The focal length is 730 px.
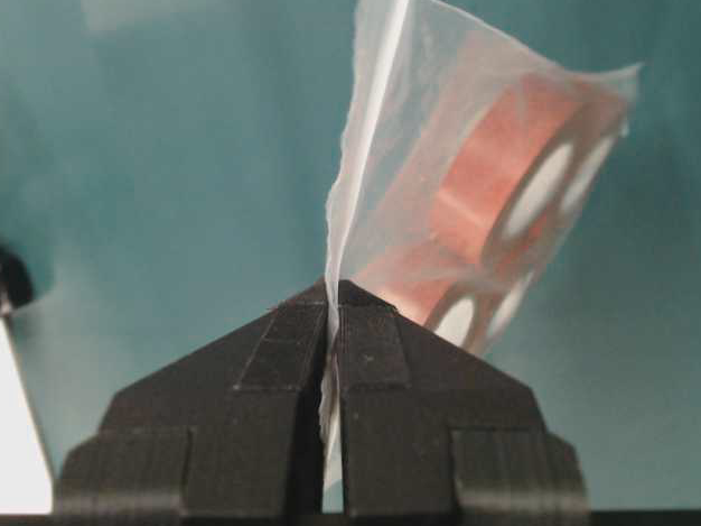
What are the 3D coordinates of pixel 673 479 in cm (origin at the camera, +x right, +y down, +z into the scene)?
(14.9, 10.0, 33.5)

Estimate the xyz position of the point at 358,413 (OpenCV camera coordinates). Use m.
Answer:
(0.001, 0.018, 0.086)

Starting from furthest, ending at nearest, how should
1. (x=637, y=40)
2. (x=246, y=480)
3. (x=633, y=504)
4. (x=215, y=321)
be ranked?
(x=215, y=321) > (x=633, y=504) > (x=637, y=40) > (x=246, y=480)

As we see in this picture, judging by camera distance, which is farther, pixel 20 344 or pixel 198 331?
pixel 20 344

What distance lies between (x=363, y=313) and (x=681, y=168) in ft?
0.749

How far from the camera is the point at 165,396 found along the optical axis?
0.089 m

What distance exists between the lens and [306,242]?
14.50 inches

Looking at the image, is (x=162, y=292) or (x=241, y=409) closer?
(x=241, y=409)

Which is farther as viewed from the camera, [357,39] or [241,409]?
[357,39]

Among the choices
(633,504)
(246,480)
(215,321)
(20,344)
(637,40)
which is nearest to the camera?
(246,480)

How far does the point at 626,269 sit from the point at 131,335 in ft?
0.883

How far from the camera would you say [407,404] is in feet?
0.280

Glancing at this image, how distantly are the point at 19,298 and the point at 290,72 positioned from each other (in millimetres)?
221

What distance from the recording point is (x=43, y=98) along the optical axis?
1.317 ft

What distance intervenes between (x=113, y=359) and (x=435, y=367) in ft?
1.200

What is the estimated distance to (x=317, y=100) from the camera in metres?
0.349

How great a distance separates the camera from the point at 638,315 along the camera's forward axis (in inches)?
12.70

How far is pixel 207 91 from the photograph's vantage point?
367 mm

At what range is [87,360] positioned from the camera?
43.3 centimetres

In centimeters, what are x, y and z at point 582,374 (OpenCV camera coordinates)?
(10.8, 5.1, 33.7)

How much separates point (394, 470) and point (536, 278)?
0.883 feet

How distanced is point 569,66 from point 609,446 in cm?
17.4

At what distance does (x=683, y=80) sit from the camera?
295mm
